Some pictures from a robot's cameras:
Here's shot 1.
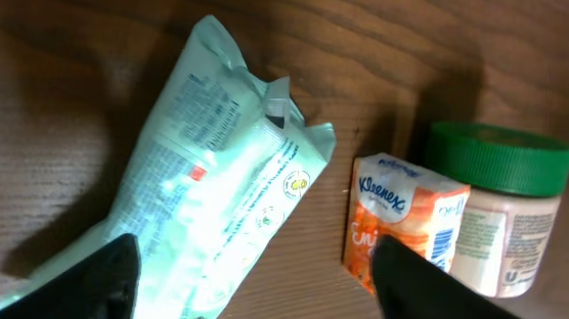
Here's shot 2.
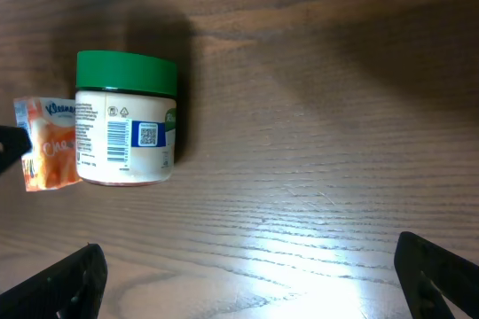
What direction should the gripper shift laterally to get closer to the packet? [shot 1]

Right

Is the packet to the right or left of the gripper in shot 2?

Left

